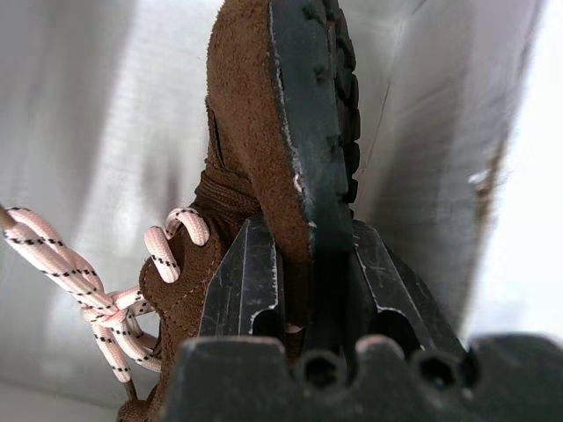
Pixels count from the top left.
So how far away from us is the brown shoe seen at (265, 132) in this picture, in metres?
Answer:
Around 0.072 m.
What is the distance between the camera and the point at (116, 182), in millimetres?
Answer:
184 mm from the camera.
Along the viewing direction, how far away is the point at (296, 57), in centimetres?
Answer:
Close to 6.9 cm.
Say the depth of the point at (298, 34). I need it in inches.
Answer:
Approximately 2.8 in.
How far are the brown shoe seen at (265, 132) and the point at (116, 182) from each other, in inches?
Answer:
approx 5.5 in
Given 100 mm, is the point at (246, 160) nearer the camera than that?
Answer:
Yes.
